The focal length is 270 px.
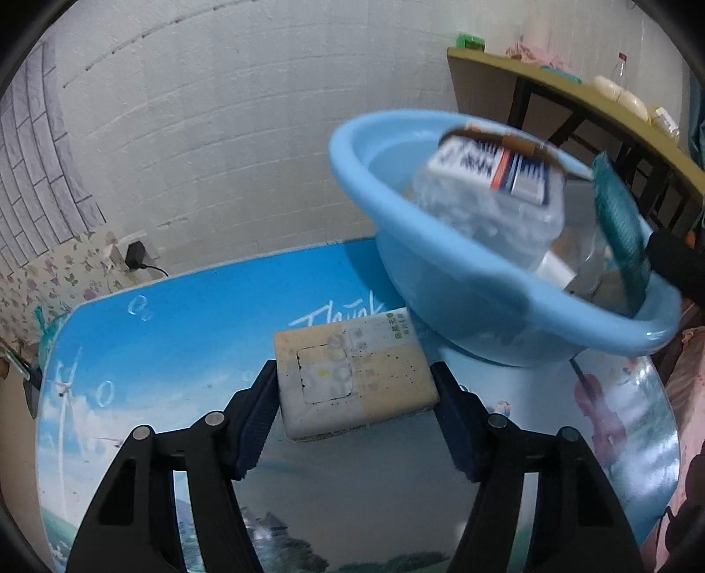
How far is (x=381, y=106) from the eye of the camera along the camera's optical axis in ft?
1.647

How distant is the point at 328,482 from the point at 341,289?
125 mm

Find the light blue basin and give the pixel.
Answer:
(484,303)

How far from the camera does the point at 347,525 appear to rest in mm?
94

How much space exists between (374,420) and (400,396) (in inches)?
0.54

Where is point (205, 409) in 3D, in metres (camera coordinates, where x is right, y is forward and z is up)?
(-0.086, 0.130, -0.067)

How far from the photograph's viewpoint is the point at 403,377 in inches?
3.99

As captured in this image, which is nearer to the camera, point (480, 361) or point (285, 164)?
point (480, 361)

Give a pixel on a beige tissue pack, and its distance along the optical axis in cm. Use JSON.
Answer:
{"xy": [354, 373], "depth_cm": 10.2}

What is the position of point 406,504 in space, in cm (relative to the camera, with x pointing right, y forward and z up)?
(2.5, 10.1, -10.3)

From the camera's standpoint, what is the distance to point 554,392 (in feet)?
0.442

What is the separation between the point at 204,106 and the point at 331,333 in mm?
562

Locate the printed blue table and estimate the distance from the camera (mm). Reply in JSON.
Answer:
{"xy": [176, 318], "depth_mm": 170}

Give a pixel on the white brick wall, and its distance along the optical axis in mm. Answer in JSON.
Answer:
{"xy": [220, 132], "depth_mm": 443}

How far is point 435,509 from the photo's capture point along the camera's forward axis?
9.8 centimetres

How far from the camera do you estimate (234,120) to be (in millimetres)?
435

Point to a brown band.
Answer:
(535, 147)

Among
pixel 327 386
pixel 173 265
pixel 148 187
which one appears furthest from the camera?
pixel 173 265

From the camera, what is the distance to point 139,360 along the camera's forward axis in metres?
0.145

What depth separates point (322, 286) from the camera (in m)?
0.191

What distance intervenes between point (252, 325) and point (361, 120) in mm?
161
